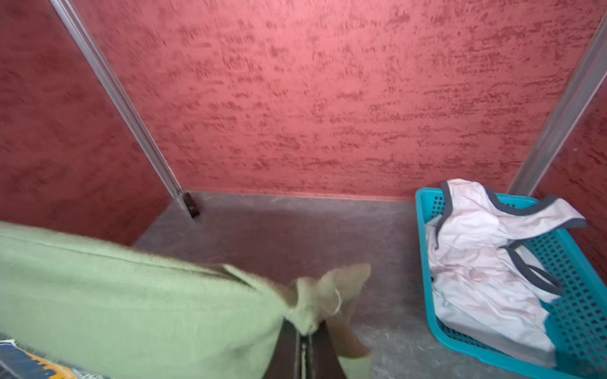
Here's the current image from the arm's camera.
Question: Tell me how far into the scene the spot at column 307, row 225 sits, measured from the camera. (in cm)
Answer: It's about 66.0 cm away.

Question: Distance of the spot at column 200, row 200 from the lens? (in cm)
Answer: Roughly 82.6 cm from the viewpoint.

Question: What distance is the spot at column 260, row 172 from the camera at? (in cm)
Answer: Somewhere near 79.0 cm.

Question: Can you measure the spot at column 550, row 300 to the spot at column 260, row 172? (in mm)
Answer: That's roughly 760 mm.

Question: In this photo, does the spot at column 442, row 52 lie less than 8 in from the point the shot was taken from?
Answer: nope

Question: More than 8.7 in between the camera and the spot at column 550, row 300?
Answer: yep

